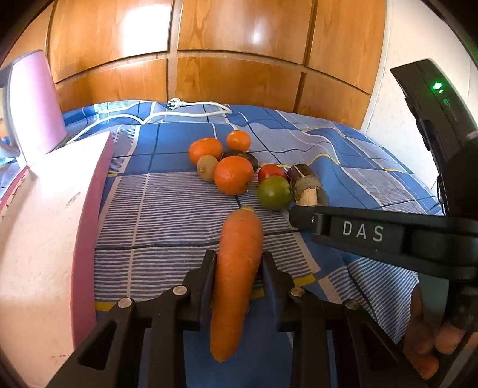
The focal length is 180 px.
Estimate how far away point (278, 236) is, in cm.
15.1
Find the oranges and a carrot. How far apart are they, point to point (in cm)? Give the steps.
Oranges: pixel (233, 174), depth ≈ 16.8 cm
Carrot: pixel (236, 278), depth ≈ 9.8 cm
Difference across the image ≈ 7.0 cm
Depth difference = 16.8 - 9.8 = 7.0 cm
Distance = √(difference across the image² + depth difference²) = √(7.0² + 7.0²) = 9.9 cm
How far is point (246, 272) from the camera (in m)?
0.101
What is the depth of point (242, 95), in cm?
45.8
